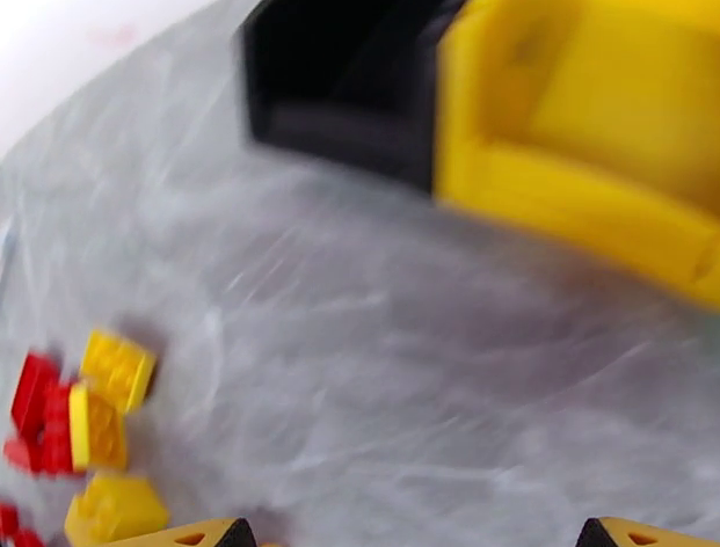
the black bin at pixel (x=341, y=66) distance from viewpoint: 274 millimeters
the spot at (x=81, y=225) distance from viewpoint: 369 millimeters
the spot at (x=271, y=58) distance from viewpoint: 232 millimeters
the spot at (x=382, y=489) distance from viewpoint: 190 millimeters
